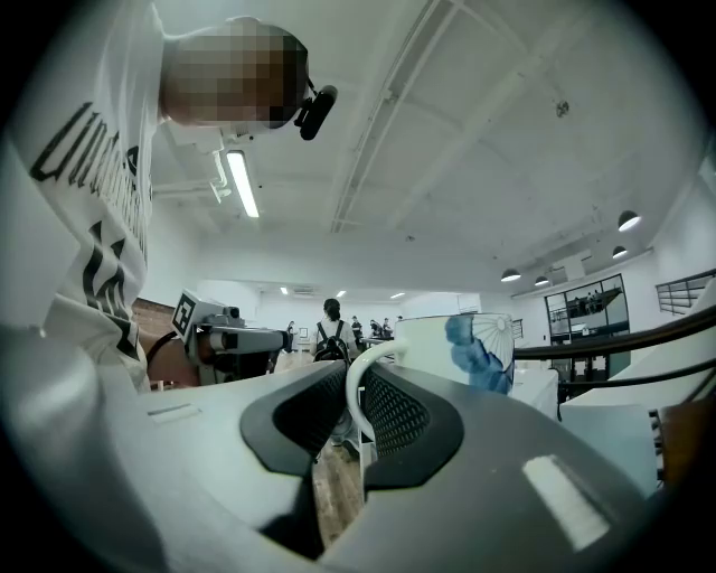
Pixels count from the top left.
1. Of pixel (454, 149) and pixel (391, 285), which has the smaller depth?
Pixel (454, 149).
2. Of pixel (403, 193) and pixel (262, 233), which has the smaller depth?
Pixel (403, 193).
3. Of pixel (469, 279) and pixel (342, 262), which has the smaller depth?
Pixel (342, 262).
4. How far off is pixel (454, 149) from pixel (391, 285), in feet?
10 ft.
5. Along the viewing direction, how far away is pixel (448, 272), in feet?
15 ft.
6. Find the real distance, not the image one, between pixel (448, 272) and pixel (469, 279). I need it in feet.
3 ft.
